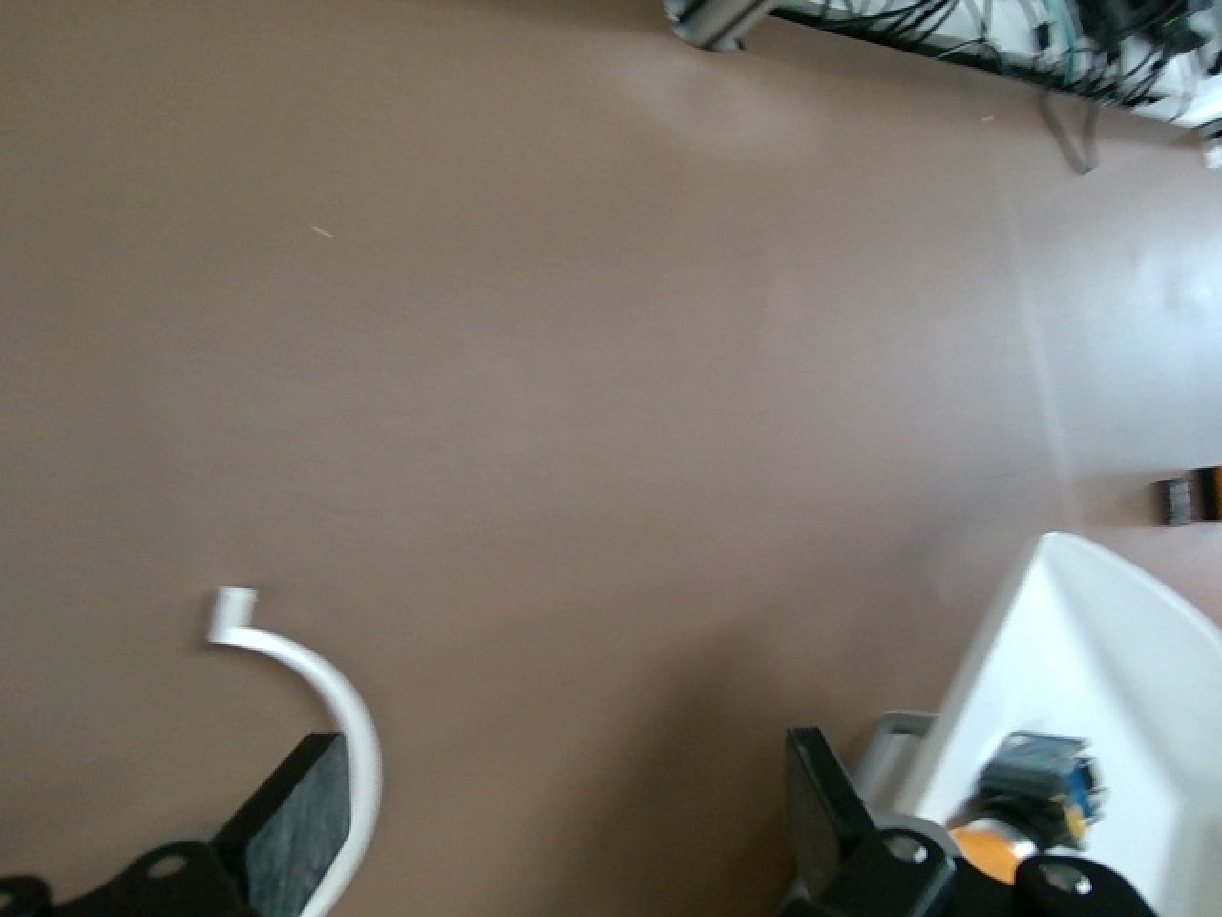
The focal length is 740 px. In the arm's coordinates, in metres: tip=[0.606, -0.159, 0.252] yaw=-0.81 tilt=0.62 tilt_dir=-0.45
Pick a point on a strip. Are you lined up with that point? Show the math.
Strip: pixel (314, 681)
Where the gripper would land if it went straight down: (318, 643)
Offset right in the picture ≈ -0.004 m
Offset up in the picture ≈ -0.017 m
Picture right, in the arm's axes = (cos(yaw), sin(yaw)) = (cos(-0.81), sin(-0.81)) = (0.689, -0.724)
Picture up, in the arm's axes = (-sin(yaw), cos(yaw)) = (0.724, 0.689)
Move = offset right × picture right + offset up × picture up = -0.004 × (0.689, -0.724) + (-0.017) × (0.724, 0.689) = (-0.015, -0.009) m
New position = tip + move = (0.606, -0.159) + (-0.015, -0.009) = (0.591, -0.168) m
Distance to move = √((-0.015)² + (-0.009)²) = 0.017 m
Lined up (within 0.02 m)? 0.017 < 0.02, so yes
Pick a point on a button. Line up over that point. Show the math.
Button: pixel (1032, 793)
Where the gripper would land if it went straight down: (318, 643)
Offset right in the picture ≈ 0.331 m
Offset up in the picture ≈ -0.092 m
Picture right, in the arm's axes = (cos(yaw), sin(yaw)) = (cos(-0.81), sin(-0.81)) = (0.689, -0.724)
Picture up, in the arm's axes = (-sin(yaw), cos(yaw)) = (0.724, 0.689)
Move = offset right × picture right + offset up × picture up = 0.331 × (0.689, -0.724) + (-0.092) × (0.724, 0.689) = (0.161, -0.303) m
New position = tip + move = (0.606, -0.159) + (0.161, -0.303) = (0.767, -0.462) m
Distance to move = √(0.161² + (-0.303)²) = 0.343 m
Lined up before the move (within 0.02 m)? 0.343 ≥ 0.02, so no
